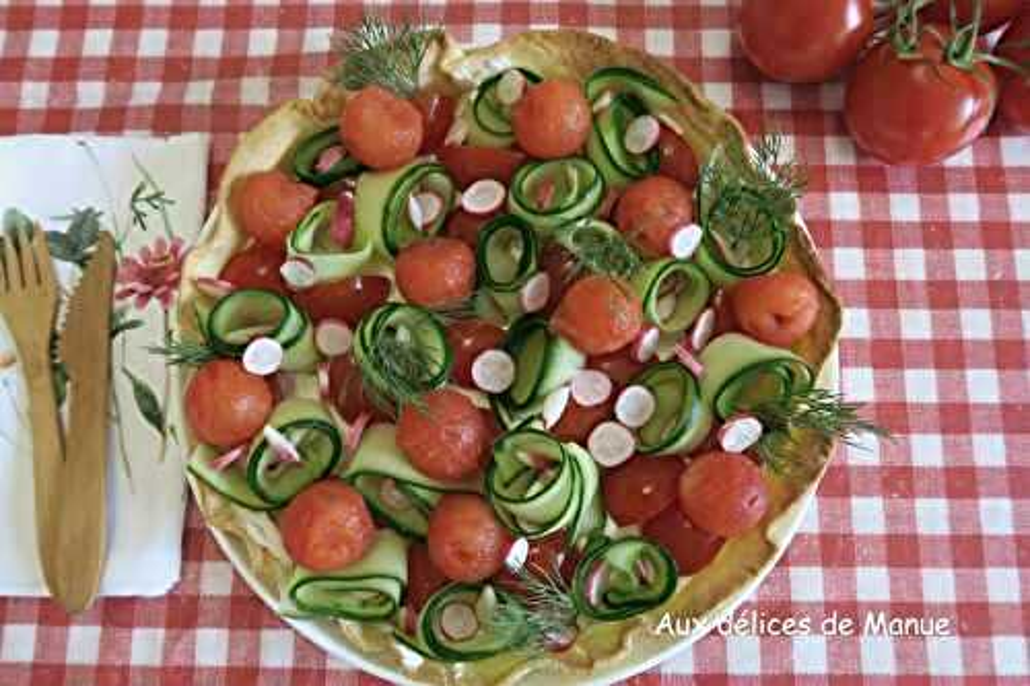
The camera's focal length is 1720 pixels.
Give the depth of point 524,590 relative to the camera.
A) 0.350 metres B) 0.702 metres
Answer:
B)
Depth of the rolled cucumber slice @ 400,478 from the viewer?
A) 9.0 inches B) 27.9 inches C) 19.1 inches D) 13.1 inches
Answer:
B)
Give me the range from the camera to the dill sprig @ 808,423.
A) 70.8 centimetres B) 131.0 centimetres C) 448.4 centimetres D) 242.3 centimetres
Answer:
A)
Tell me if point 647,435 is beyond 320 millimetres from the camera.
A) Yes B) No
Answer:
A)
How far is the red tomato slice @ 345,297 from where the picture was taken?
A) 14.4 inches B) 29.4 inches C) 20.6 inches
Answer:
B)
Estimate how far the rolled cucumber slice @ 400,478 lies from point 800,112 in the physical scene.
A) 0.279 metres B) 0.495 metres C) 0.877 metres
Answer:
A)
